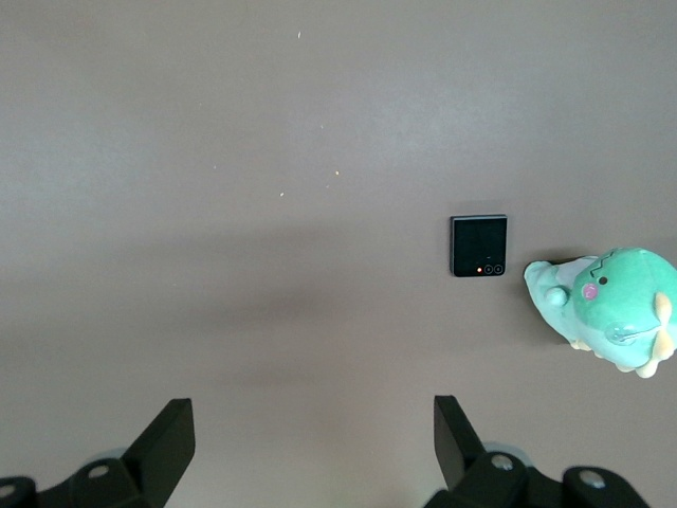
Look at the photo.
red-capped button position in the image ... No red-capped button in this image
